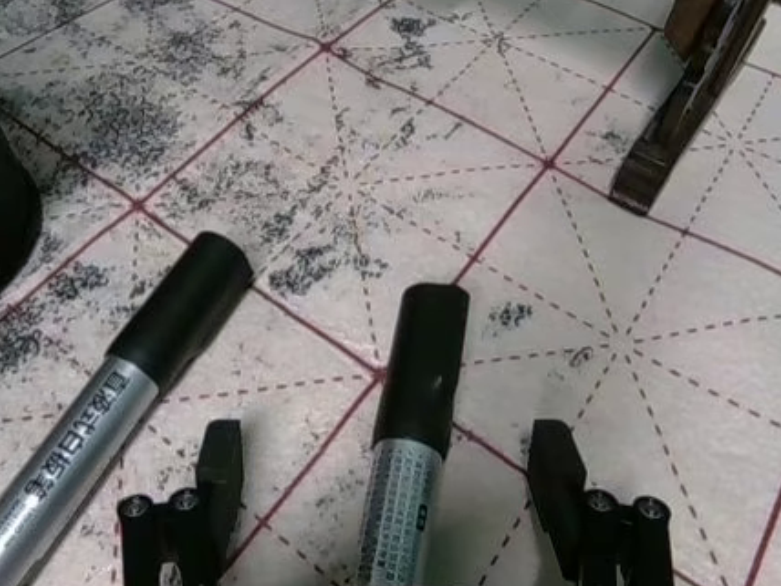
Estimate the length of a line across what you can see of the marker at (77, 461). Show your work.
Actual span ≈ 1.6 cm
Endpoints: (46, 438), (100, 479)
Apparent span = √((100 - 46)² + (479 - 438)²) = 68 px
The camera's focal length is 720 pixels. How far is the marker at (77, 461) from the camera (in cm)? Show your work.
Distance from the camera = focal length · actual span / apparent span = 720 · 1.6 / 68 = 16.9 cm
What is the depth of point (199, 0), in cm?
31.2
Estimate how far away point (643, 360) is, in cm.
20.3
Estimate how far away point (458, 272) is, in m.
0.22
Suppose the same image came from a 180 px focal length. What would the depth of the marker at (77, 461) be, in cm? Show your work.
Distance from the camera = focal length · actual span / apparent span = 180 · 1.6 / 68 = 4.2 cm
